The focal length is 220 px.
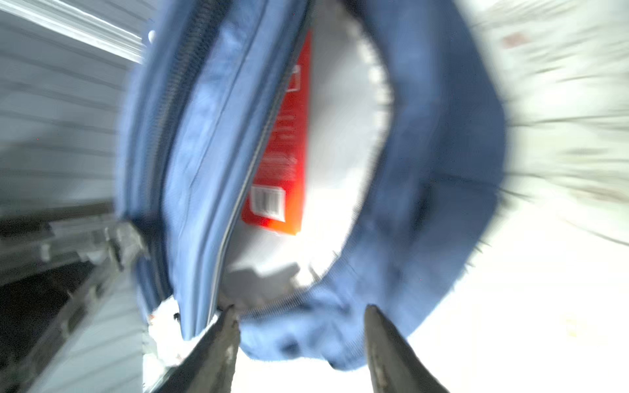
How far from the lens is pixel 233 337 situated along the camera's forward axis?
0.280 ft

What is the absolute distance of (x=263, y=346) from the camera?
0.511 ft

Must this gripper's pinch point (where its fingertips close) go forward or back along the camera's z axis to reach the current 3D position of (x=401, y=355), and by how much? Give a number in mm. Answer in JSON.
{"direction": "back", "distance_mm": 30}

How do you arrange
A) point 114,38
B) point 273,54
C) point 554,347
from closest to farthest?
point 273,54 → point 554,347 → point 114,38

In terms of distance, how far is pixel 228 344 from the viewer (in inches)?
3.15

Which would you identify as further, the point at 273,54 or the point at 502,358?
the point at 502,358

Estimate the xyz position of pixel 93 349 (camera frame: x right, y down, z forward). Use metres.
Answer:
(-0.515, 0.364, 0.540)

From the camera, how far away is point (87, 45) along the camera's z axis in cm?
55.2

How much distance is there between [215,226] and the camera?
0.426 ft

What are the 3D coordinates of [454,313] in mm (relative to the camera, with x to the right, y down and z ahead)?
(108, 82, 157)

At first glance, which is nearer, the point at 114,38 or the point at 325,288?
the point at 325,288

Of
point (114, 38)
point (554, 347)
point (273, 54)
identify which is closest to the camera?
point (273, 54)

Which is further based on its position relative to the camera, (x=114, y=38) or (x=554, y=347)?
(x=114, y=38)

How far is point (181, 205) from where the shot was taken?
0.450ft

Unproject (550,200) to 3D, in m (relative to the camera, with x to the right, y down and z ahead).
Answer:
(0.144, 0.005, 0.128)

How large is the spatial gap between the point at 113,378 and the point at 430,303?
811 millimetres

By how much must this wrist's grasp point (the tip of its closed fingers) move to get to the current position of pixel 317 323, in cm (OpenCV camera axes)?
(1.0, 3.1, 5.1)

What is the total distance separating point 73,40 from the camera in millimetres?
532

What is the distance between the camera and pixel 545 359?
12.8cm

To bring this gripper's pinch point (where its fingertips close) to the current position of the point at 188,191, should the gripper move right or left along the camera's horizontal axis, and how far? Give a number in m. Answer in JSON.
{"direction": "left", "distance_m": 0.069}

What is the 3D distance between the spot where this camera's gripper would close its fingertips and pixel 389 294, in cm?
5.9

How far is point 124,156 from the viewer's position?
0.13 meters

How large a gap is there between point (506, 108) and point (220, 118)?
176 mm

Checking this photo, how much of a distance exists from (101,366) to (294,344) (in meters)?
0.71

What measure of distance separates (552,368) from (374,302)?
0.11 metres

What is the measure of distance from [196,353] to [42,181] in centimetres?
68.7

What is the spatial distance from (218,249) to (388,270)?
10.1 centimetres
